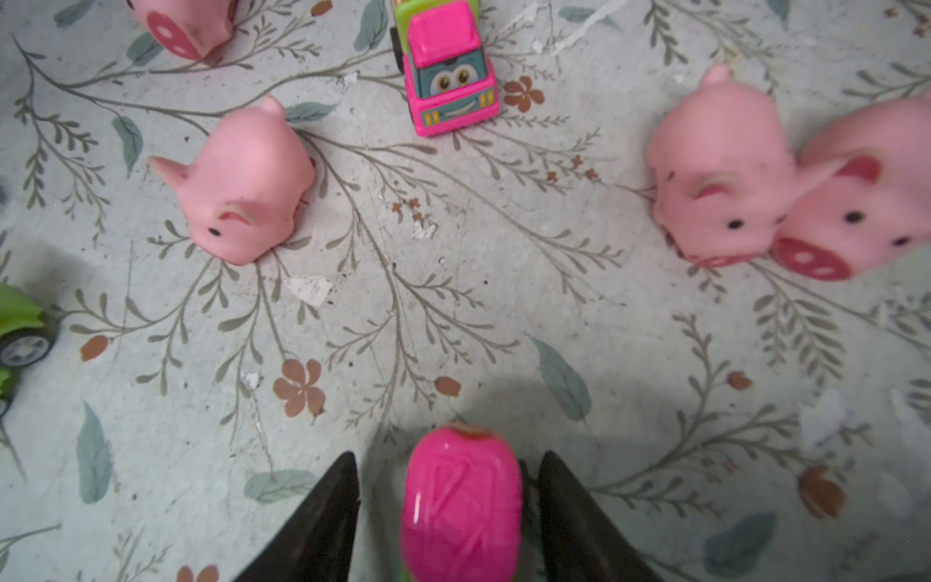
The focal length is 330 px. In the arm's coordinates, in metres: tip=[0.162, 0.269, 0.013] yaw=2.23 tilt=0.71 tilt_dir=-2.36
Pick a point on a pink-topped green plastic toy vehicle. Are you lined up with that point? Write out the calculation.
Pink-topped green plastic toy vehicle: pixel (463, 495)
Going straight down, the gripper lands at: (445, 469)
Offset right in the picture ≈ 0.006 m
Offset up in the picture ≈ 0.000 m
Picture right, in the arm's axes = (cos(yaw), sin(yaw)) = (cos(2.23), sin(2.23)) = (-0.612, 0.790)
Picture up, in the arm's axes = (-sin(yaw), cos(yaw)) = (-0.790, -0.612)
Move = offset right × picture right + offset up × picture up = 0.006 × (-0.612, 0.790) + 0.000 × (-0.790, -0.612) = (-0.004, 0.005) m
Goal = tip + move = (0.162, 0.269) + (-0.004, 0.005) = (0.158, 0.274) m
Distance to move = √((-0.004)² + 0.005²) = 0.006 m
Lined up (within 0.02 m)? 0.006 < 0.02, so yes
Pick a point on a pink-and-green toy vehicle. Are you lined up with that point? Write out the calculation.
Pink-and-green toy vehicle: pixel (444, 63)
Going straight down, the gripper lands at: (445, 469)
Offset right in the picture ≈ 0.003 m
Offset up in the picture ≈ 0.108 m
Picture right, in the arm's axes = (cos(yaw), sin(yaw)) = (cos(2.23), sin(2.23)) = (-0.612, 0.790)
Picture up, in the arm's axes = (-sin(yaw), cos(yaw)) = (-0.790, -0.612)
Move = offset right × picture right + offset up × picture up = 0.003 × (-0.612, 0.790) + 0.108 × (-0.790, -0.612) = (-0.087, -0.064) m
Goal = tip + move = (0.162, 0.269) + (-0.087, -0.064) = (0.075, 0.205) m
Distance to move = √((-0.087)² + (-0.064)²) = 0.108 m
Lined up (within 0.02 m)? 0.108 ≥ 0.02, so no
